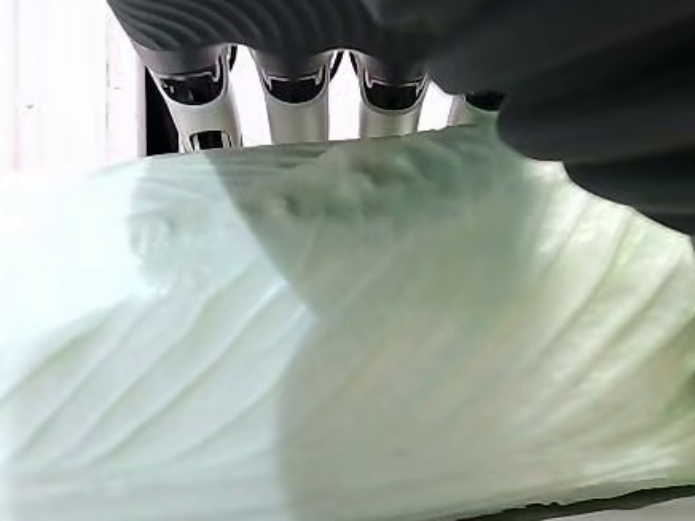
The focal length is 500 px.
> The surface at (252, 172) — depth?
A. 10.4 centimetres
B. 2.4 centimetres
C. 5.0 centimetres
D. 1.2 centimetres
A
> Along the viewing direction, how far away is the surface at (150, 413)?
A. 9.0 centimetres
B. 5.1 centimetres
A
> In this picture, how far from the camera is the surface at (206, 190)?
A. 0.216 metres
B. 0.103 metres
B
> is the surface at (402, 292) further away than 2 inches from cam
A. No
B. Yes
B
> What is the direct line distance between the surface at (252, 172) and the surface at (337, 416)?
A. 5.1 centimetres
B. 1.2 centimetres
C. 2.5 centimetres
A
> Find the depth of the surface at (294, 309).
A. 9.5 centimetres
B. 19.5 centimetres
A
